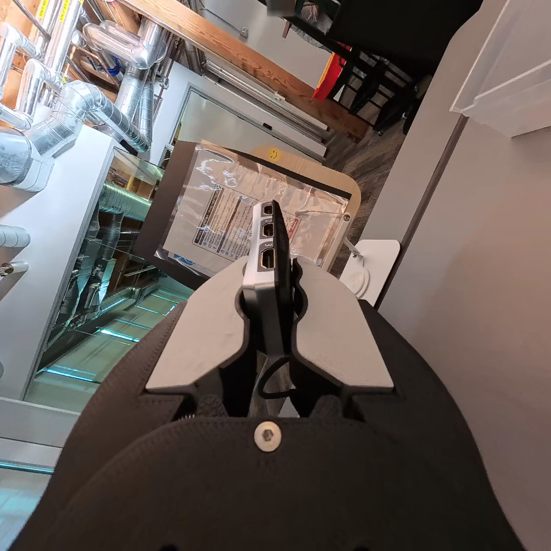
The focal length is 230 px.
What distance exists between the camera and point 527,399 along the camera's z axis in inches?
8.71

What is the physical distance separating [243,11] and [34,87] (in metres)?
3.961

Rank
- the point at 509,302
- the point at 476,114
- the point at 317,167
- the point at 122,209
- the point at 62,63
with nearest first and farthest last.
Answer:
the point at 509,302 → the point at 476,114 → the point at 317,167 → the point at 62,63 → the point at 122,209

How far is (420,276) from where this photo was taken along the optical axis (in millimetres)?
387

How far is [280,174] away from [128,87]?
3.508 metres

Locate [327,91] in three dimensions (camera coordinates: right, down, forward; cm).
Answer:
(45.2, -160.2, 201.5)

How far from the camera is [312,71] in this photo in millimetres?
4157

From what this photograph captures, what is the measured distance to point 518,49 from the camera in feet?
1.028

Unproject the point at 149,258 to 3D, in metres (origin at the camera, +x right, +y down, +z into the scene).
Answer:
(-0.288, -0.038, 0.527)

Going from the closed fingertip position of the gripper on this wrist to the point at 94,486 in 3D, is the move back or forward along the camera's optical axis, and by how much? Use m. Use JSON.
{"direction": "back", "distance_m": 0.101}

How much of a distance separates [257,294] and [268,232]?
0.037 metres

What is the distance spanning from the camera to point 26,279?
231.9cm

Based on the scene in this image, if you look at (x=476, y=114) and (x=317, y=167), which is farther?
(x=317, y=167)

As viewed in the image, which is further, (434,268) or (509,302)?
(434,268)

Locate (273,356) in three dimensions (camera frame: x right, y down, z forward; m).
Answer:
(-0.001, 0.035, 0.099)

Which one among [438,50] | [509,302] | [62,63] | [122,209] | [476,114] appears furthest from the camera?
[122,209]

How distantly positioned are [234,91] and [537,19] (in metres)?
4.857

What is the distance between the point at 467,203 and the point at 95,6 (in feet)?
12.973

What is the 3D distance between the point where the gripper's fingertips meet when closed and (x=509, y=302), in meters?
0.294

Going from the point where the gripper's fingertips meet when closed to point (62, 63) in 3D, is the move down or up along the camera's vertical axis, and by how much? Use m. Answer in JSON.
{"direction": "up", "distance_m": 1.798}

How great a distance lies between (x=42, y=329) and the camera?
95.25 inches

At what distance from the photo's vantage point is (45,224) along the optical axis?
89.85 inches

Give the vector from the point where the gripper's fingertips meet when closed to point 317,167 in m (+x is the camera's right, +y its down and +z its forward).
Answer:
(0.079, -0.192, 0.286)

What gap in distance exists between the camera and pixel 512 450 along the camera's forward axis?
8.52 inches

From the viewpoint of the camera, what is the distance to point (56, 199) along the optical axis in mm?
2268

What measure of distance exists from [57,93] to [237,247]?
3.012 metres

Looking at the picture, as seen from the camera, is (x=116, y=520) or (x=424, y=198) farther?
(x=424, y=198)
